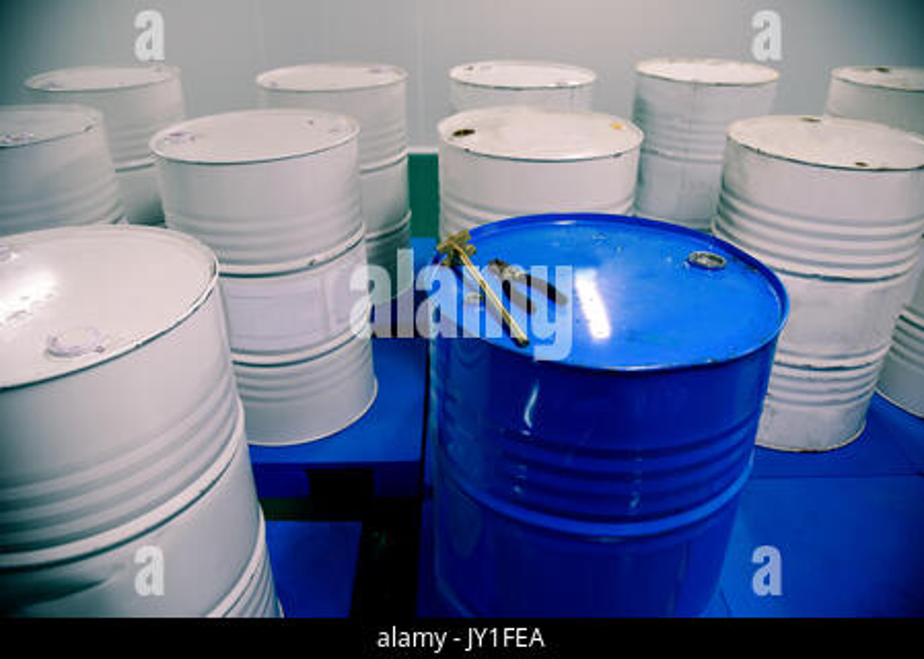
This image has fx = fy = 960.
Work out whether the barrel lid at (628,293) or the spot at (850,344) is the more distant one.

the spot at (850,344)

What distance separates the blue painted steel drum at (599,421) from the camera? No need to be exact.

1.5m

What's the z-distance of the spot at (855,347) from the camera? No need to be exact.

2.4m

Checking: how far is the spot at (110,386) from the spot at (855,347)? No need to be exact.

1.8m

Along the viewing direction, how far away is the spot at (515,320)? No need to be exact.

1.7m

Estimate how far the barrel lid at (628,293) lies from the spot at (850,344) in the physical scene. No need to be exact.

1.0m

